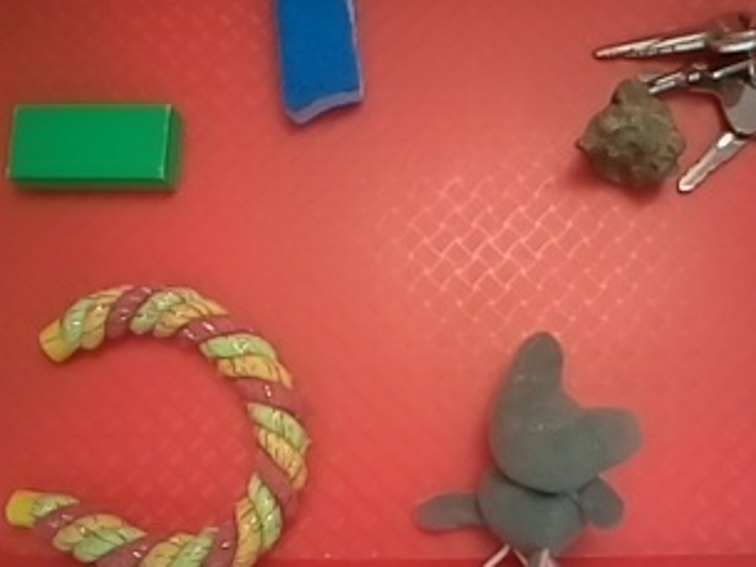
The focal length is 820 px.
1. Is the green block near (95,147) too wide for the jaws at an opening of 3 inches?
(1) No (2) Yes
1
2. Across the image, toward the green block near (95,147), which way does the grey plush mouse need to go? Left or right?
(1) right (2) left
2
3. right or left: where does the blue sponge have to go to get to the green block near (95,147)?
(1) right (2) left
2
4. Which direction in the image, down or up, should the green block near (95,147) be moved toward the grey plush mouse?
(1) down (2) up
1
